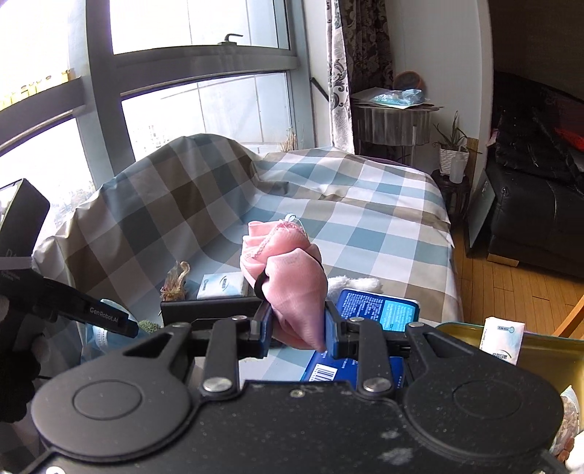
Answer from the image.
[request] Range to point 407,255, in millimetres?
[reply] 444
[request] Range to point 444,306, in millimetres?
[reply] 346
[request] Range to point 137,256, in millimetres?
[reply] 388
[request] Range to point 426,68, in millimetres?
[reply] 933
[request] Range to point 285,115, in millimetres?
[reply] 1428
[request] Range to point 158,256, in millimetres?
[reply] 421
